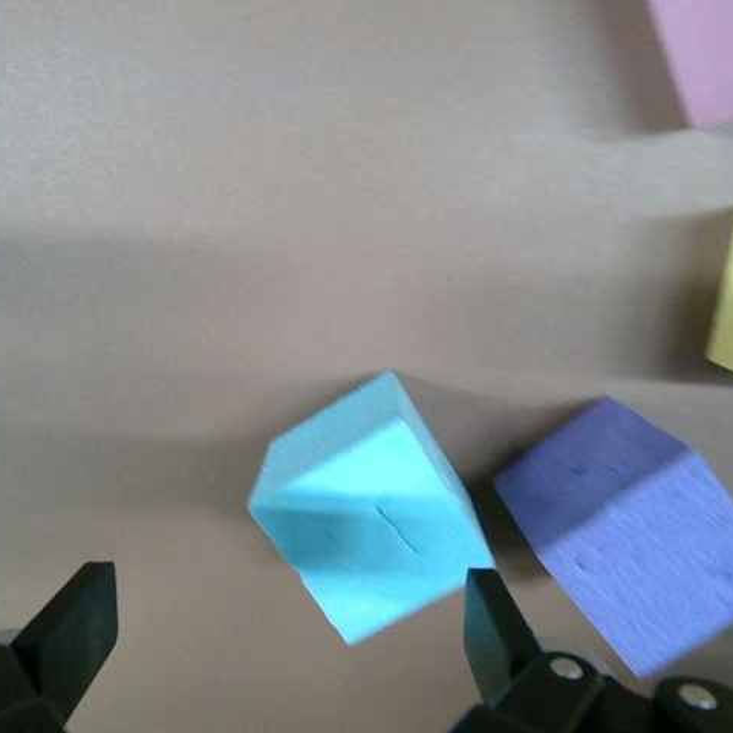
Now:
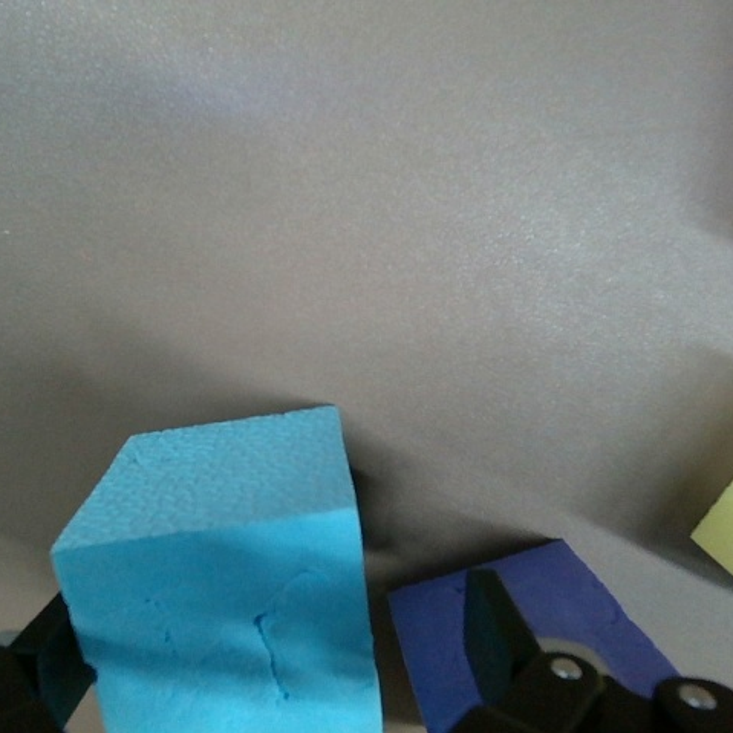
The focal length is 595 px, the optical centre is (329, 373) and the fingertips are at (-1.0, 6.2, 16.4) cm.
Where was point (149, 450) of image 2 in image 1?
[283, 444]
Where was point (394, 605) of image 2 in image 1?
[497, 485]
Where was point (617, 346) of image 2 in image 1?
[577, 248]
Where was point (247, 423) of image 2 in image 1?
[337, 403]
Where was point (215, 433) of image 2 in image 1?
[319, 418]
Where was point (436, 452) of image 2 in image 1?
[482, 373]
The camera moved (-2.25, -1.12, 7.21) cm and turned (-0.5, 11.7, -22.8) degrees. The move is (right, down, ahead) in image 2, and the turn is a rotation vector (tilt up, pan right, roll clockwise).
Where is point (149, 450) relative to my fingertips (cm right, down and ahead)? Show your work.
Same point in image 1: (283, 444)
Lens distortion: small
Corrected for the turn = (283, 444) rotated by (0.5, -11.7, 22.8) degrees = (136, 393)
Shift in y = 393 - 450 = -57 px
Pixels from centre = 393 - 373 = 20 px
Depth = (focal length × move down - pixels from centre × move ahead) / shift = (595 × (-1.12) - 20 × 7.21) / (-57) = (-666.4 - 144.2) / (-57) = -810.6 / (-57) = 14.2 cm
Right of the camera = (x - centre x) × depth / focal length = (149 - 329) × 14.2 / 595 = -4.3 cm
Down from the camera = (y - centre y) × depth / focal length = (450 - 373) × 14.2 / 595 = 1.8 cm
Offset = (right, down, depth) - fingertips = (-4.3, 1.8, 14.2) - (-1.0, 6.2, 16.4) = (-3.3, -4.4, -2.2) cm
Between the fingers? no
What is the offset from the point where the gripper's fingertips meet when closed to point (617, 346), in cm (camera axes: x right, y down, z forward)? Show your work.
Same point in image 1: (577, 248)
Lens distortion: small
Corrected for the turn = (577, 248) rotated by (0.5, -11.7, 22.8) degrees = (474, 327)
Shift in x = 474 - 617 = -143 px
Pixels from centre = 474 - 329 = 145 px
Depth = (focal length × move right - pixels from centre × move ahead) / shift = (595 × (-2.25) - 145 × 7.21) / (-143) = (-1338.75 - 1045.45) / (-143) = -2384.2 / (-143) = 16.7 cm
Right of the camera = (x - centre x) × depth / focal length = (617 - 329) × 16.7 / 595 = 8.1 cm
Down from the camera = (y - centre y) × depth / focal length = (346 - 373) × 16.7 / 595 = -0.8 cm
Offset = (right, down, depth) - fingertips = (8.1, -0.8, 16.7) - (-1.0, 6.2, 16.4) = (9.1, -7.0, 0.3) cm
Between the fingers? no
